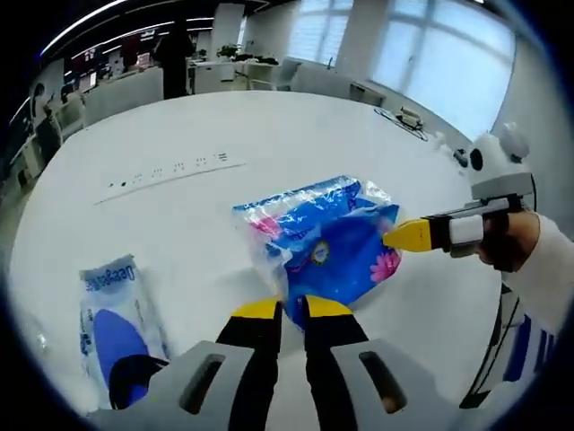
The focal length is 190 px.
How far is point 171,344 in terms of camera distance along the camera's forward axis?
0.395 ft

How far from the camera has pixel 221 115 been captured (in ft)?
1.530

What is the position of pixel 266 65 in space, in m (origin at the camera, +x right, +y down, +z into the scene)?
(-0.406, -2.355, 2.330)

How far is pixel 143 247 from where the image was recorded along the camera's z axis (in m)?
0.178

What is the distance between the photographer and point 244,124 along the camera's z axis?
44.2 cm

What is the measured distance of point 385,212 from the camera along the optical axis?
0.159 m

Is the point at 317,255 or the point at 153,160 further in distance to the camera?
the point at 153,160

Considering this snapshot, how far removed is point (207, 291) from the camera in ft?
0.555

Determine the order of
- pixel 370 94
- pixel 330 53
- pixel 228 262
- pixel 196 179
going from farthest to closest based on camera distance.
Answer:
pixel 330 53 → pixel 370 94 → pixel 196 179 → pixel 228 262

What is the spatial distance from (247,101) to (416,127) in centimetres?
113.2

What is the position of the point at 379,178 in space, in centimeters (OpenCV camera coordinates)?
(19.6, -8.0, 38.9)

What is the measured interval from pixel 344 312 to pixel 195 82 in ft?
10.128

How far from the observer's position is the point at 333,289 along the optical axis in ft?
0.457

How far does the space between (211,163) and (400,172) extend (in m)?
0.453

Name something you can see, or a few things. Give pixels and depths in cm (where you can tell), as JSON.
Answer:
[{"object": "white table", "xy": [270, 127], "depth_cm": 45.2}, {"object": "white sleeve", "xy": [547, 269]}, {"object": "blue plastic tissue pack", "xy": [327, 237], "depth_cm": 13.8}, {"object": "cable", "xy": [413, 132]}, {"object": "standing person", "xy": [174, 53]}]

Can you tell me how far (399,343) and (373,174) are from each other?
34.0cm

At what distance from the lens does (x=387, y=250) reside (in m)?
0.160
